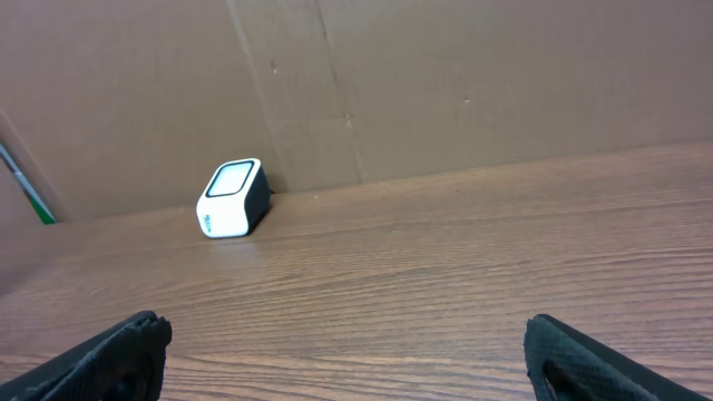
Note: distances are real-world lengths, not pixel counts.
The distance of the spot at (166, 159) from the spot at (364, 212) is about 45 centimetres.
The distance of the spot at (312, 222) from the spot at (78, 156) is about 60 centimetres.
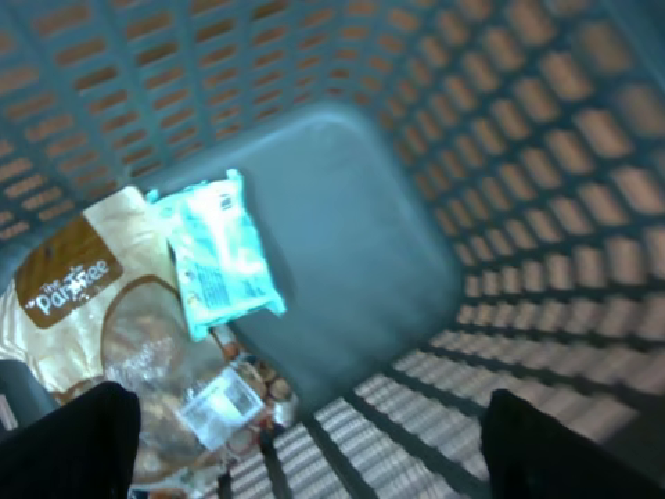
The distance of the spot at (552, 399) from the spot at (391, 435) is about 9 centimetres.
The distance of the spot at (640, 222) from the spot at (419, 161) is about 18 centimetres.
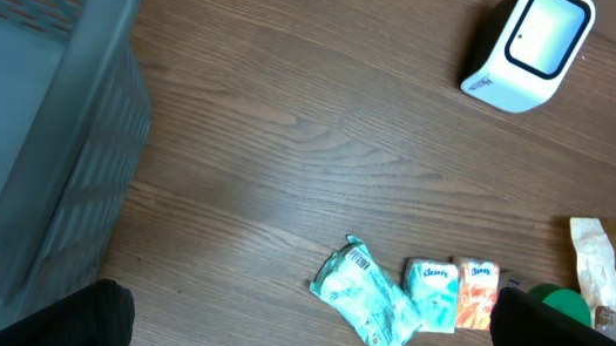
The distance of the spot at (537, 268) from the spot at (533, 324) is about 47 centimetres.
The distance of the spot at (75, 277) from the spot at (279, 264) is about 20 centimetres.
